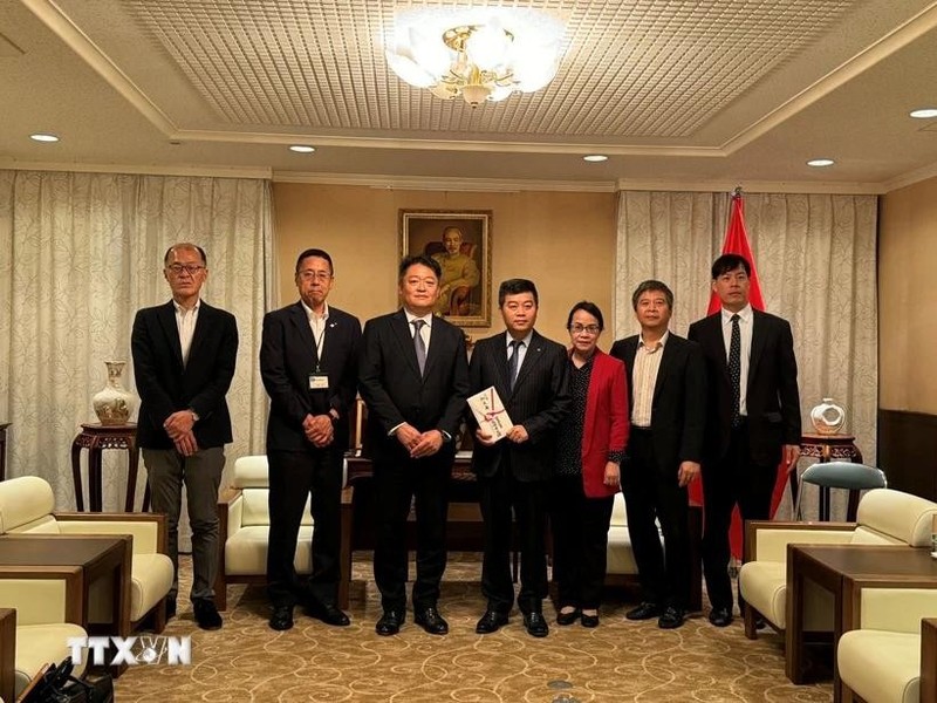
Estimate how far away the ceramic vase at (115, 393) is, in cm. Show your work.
Endpoints: (112, 360), (112, 426)
True span: about 40.1 cm
Apparent span = 426 - 360 = 66 px
Focal length: about 950 px
Distance from the camera = focal length * true span / apparent span = 950 * 40.1 / 66 = 577.2 cm
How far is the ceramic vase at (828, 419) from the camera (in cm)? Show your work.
Endpoints: (827, 398), (827, 435)
True span: about 23.3 cm
Apparent span = 435 - 398 = 37 px
Distance from the camera = focal length * true span / apparent span = 950 * 23.3 / 37 = 598.2 cm
